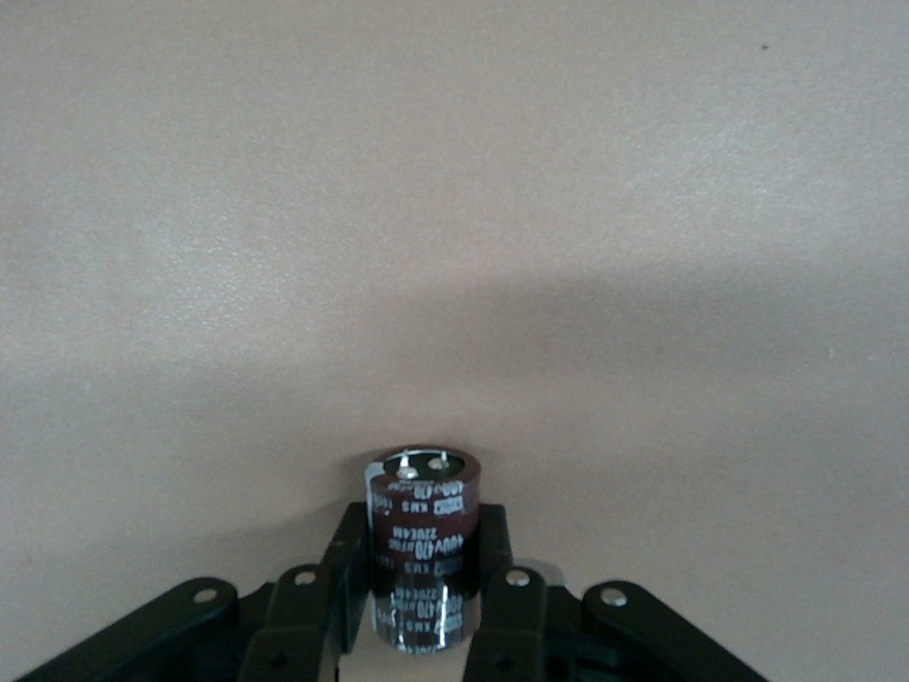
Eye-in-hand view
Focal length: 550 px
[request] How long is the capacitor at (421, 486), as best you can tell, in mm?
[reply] 51 mm
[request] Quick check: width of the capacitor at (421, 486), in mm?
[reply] 26 mm
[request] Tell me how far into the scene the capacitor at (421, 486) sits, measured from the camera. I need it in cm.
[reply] 12.8 cm
